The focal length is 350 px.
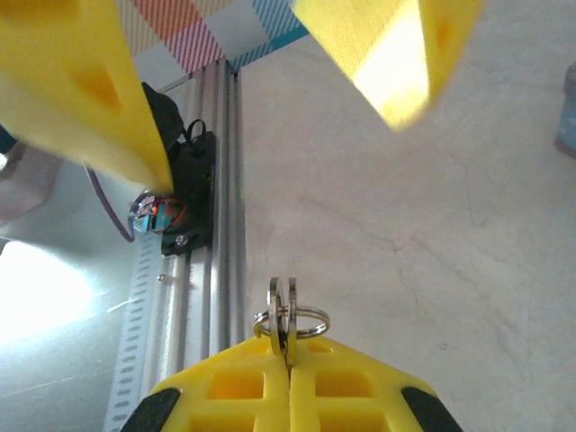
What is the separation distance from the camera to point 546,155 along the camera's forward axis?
30.2 centimetres

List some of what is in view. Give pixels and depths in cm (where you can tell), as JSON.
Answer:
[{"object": "aluminium rail", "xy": [220, 180], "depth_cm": 46.4}, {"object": "key", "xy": [286, 312]}]

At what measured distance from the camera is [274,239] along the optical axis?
0.38m

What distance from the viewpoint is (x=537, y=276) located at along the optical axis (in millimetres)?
256

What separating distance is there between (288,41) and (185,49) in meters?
0.19

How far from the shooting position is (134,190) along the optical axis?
551 millimetres

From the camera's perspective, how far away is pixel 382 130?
39.7 cm

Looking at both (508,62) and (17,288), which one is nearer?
(508,62)

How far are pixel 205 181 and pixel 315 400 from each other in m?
0.42

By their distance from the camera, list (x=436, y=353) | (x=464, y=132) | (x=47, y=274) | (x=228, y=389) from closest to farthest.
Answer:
(x=228, y=389) → (x=436, y=353) → (x=464, y=132) → (x=47, y=274)

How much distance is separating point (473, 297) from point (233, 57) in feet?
1.95

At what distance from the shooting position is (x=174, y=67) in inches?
26.57

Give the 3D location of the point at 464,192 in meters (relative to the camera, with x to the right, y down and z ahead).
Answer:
(0.163, -0.023, 0.316)

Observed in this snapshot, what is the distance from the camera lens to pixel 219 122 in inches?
21.53

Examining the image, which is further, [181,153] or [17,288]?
[17,288]

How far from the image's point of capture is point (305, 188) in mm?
400

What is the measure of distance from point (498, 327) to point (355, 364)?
0.23 metres

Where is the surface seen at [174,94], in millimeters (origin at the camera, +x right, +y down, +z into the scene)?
(-208, -234, 667)
